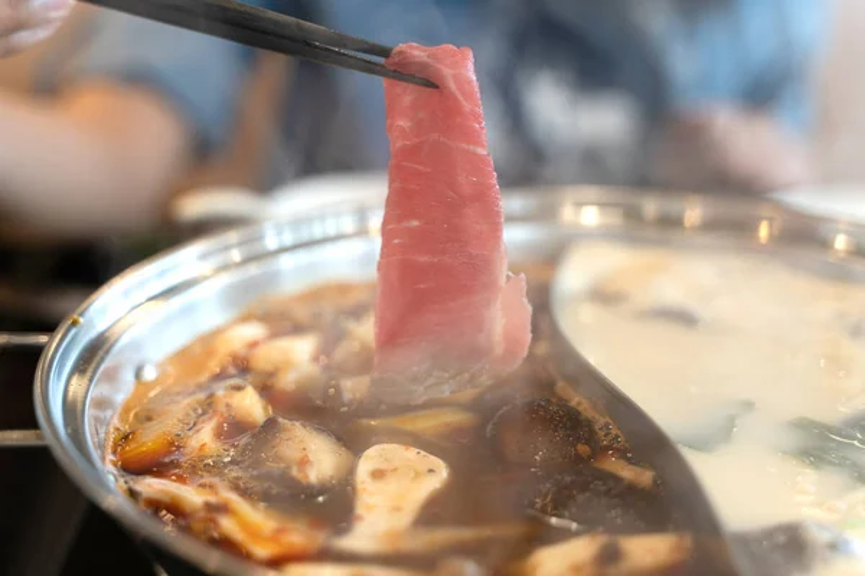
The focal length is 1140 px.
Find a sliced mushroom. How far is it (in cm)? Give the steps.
Location: (229, 519)
Opposite edges: (130, 486), (319, 547)
Span in pixels = sqrt((319 - 130)^2 + (547 - 486)^2) = 199 px
Actual span: about 7.0 cm
Depth = focal length * actual span / span in pixels = 1140 * 7.0 / 199 = 40.1 cm
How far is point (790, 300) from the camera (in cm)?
52.9
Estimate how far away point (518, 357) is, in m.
0.47
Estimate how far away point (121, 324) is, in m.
0.47
